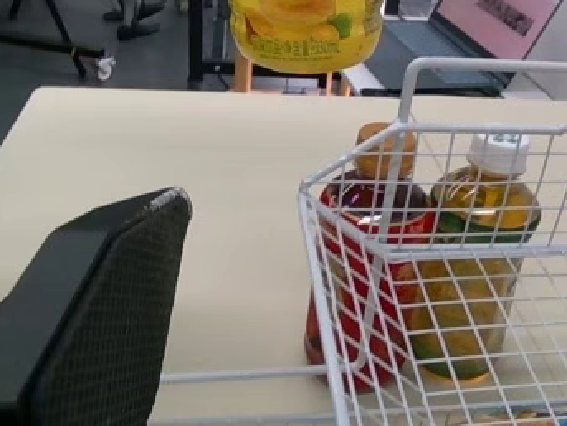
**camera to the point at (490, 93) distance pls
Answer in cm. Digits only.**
101.7

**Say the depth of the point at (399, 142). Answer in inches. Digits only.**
8.7

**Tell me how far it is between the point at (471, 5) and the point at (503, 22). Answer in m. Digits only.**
0.098

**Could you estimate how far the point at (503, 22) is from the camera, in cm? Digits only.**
105.0

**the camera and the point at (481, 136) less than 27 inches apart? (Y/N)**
Y

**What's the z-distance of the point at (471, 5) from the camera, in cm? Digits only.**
112.6

